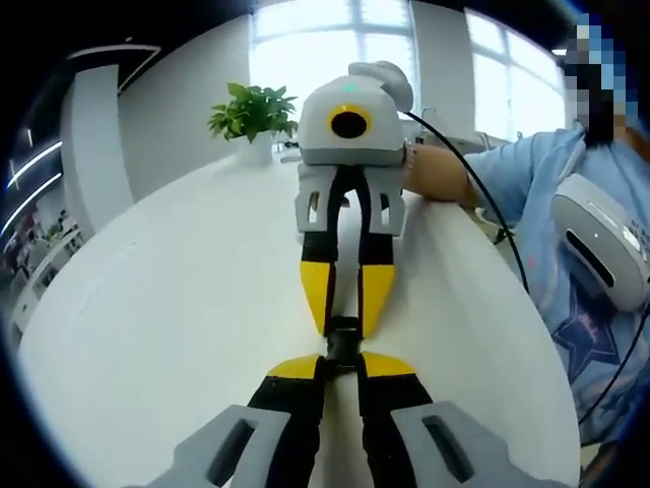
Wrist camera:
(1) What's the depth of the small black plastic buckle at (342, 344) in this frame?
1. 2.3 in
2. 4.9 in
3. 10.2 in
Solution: 2.
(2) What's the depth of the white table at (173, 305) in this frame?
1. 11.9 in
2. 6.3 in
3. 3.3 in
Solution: 2.
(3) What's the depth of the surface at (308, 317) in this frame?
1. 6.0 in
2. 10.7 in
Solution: 1.
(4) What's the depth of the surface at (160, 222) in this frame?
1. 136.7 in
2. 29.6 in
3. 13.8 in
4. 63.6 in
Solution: 3.
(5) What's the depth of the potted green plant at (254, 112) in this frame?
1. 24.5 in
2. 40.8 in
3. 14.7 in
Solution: 1.
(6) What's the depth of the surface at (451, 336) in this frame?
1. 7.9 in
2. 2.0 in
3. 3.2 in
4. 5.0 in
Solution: 4.
